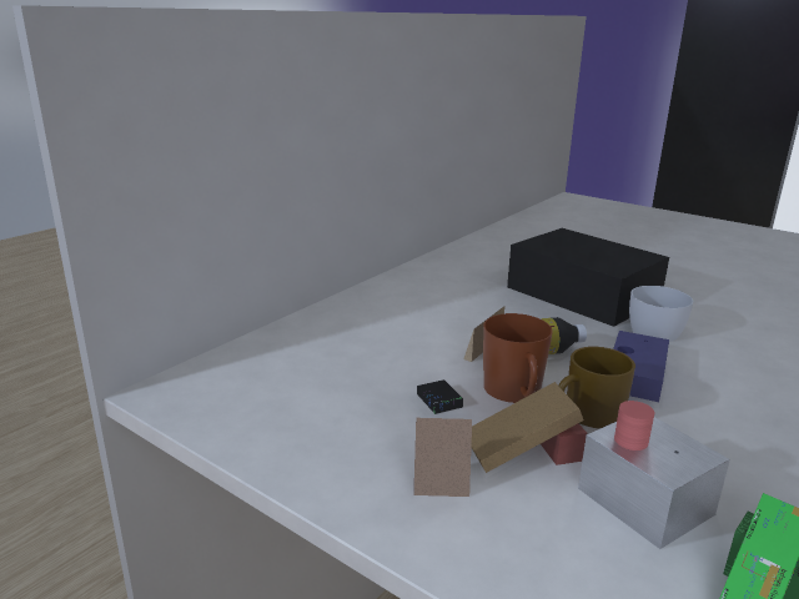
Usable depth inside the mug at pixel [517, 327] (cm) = 10
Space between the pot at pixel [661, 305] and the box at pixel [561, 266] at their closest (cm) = 1
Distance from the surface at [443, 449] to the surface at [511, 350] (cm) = 21
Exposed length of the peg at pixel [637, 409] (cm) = 4
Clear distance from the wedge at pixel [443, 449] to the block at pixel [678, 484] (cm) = 13
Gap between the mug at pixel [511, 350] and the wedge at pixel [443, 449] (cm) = 17
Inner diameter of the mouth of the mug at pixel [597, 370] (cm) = 8
